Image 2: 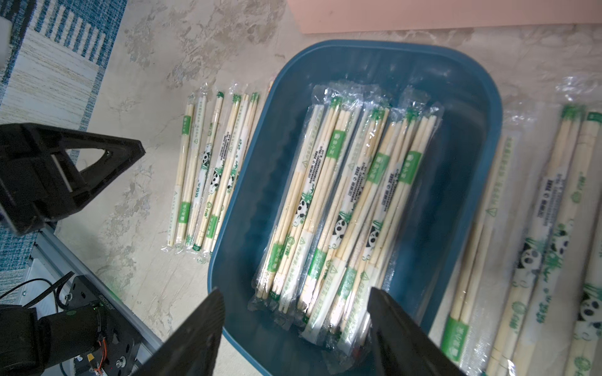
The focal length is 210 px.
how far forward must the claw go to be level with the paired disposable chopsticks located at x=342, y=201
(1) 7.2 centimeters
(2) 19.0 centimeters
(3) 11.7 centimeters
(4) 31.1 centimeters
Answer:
3
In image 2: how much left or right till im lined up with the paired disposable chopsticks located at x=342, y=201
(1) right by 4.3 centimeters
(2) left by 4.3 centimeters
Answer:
1
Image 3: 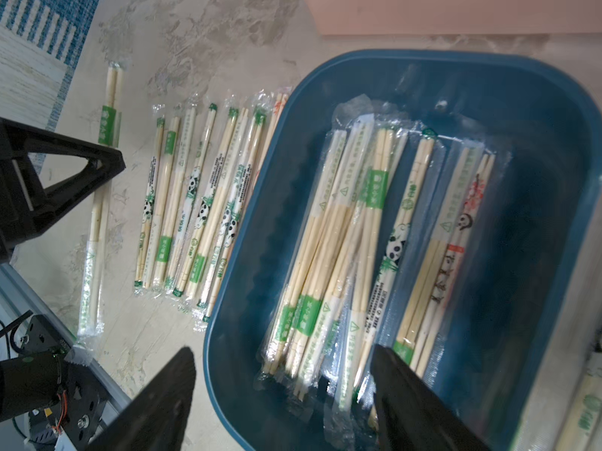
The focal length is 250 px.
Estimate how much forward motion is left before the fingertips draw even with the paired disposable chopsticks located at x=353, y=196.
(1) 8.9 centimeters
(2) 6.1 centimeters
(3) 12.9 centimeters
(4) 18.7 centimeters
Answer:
3
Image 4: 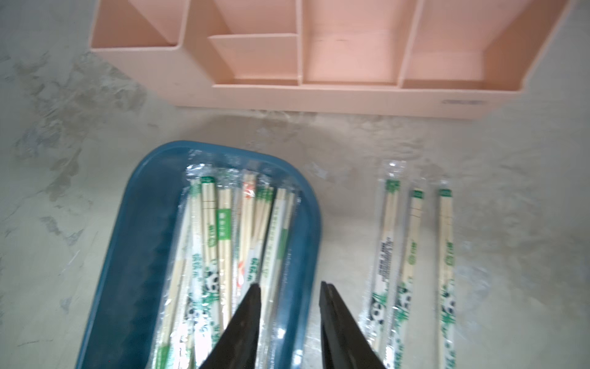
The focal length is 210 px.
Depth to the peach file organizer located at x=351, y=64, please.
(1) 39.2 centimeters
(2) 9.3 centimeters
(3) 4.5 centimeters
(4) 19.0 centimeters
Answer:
4
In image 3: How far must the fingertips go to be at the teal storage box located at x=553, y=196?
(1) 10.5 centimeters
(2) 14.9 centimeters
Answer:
2
